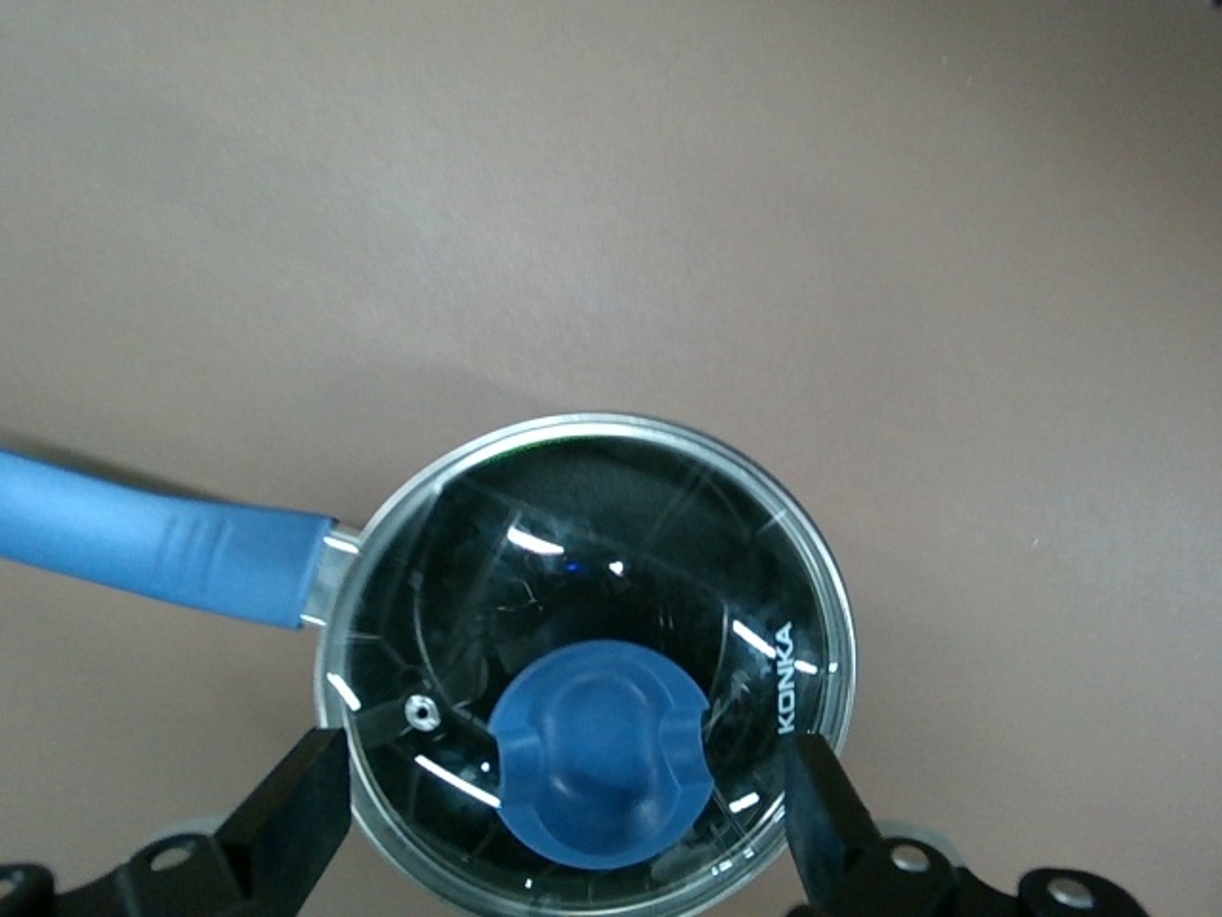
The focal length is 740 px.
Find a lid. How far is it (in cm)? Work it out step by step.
Pixel: (579, 535)
Edge pixels: (319, 664), (852, 664)
Span in pixels = 852 − 319 = 533 px
Real span ≈ 17.2 cm
Distance = focal length × real span / span in pixels = 740 × 17.2 / 533 = 23.9 cm
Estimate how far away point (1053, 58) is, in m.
0.32
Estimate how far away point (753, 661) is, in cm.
24.1
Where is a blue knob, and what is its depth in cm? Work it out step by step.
Pixel: (596, 726)
Edge pixels: (591, 643), (611, 867)
Span in pixels = √((611 − 591)² + (867 − 643)²) = 225 px
Real span ≈ 5.8 cm
Distance = focal length × real span / span in pixels = 740 × 5.8 / 225 = 19.1 cm
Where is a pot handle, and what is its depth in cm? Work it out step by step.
Pixel: (226, 558)
Edge pixels: (145, 595), (165, 496)
Span in pixels = √((165 − 145)² + (595 − 496)²) = 101 px
Real span ≈ 3.1 cm
Distance = focal length × real span / span in pixels = 740 × 3.1 / 101 = 22.7 cm
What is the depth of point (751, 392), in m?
0.32
